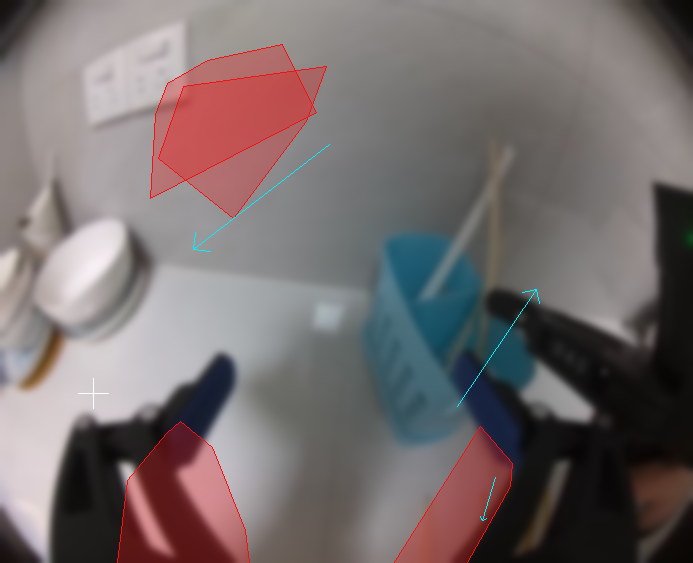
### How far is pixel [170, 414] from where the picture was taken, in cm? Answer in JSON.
{"value_cm": 6.3}

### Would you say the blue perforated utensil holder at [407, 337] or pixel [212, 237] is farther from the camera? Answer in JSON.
{"value": "pixel [212, 237]"}

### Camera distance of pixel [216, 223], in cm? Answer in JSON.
{"value_cm": 29.9}

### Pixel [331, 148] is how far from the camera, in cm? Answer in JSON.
{"value_cm": 23.3}

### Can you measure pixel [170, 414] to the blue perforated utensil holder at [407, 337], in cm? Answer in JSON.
{"value_cm": 16.3}

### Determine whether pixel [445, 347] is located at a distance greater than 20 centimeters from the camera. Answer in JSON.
{"value": true}

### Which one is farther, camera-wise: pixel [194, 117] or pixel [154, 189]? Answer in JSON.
{"value": "pixel [154, 189]"}

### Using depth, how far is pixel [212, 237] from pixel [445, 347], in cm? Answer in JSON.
{"value_cm": 30.3}

